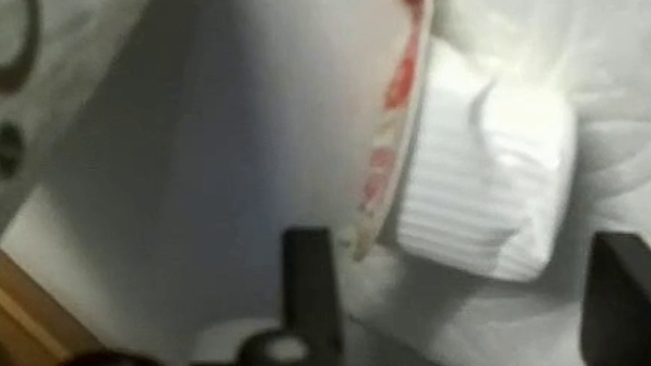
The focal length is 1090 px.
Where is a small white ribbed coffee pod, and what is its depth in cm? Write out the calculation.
Position in the image: (491, 142)
Edges: (465, 270), (510, 80)
Size in pixels = √((510 - 465)² + (270 - 80)²) = 195 px
Real size ≈ 2.8 cm
Distance from the camera = focal length · real size / size in pixels = 1090 · 2.8 / 195 = 15.7 cm
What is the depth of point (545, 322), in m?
0.19
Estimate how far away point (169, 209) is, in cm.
20.7
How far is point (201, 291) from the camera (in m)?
0.22
